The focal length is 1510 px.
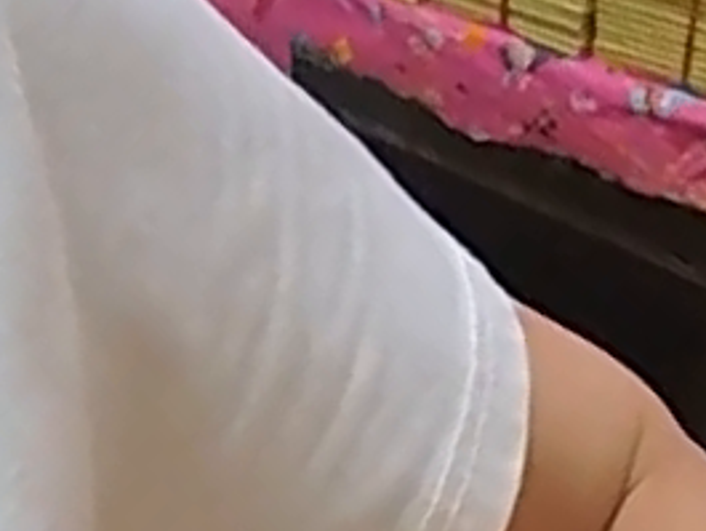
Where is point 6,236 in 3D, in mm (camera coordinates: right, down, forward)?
(-42, -4, 183)

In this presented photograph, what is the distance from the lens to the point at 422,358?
0.261m

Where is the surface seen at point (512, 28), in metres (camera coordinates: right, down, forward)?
(0.131, -0.195, 1.238)

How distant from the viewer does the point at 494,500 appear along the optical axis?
267 mm

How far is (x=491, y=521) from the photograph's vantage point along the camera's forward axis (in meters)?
0.265

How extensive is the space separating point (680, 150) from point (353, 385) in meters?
0.945

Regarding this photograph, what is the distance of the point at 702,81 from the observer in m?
1.134

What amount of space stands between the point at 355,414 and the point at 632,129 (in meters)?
0.972

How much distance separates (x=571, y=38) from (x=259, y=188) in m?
1.001

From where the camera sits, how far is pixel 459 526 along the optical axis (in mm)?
261

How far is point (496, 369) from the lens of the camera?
277 mm

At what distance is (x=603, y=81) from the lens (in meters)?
1.191

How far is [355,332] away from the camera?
0.815ft

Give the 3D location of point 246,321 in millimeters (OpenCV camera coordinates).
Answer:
(-16, 8, 227)

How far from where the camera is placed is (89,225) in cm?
19.9
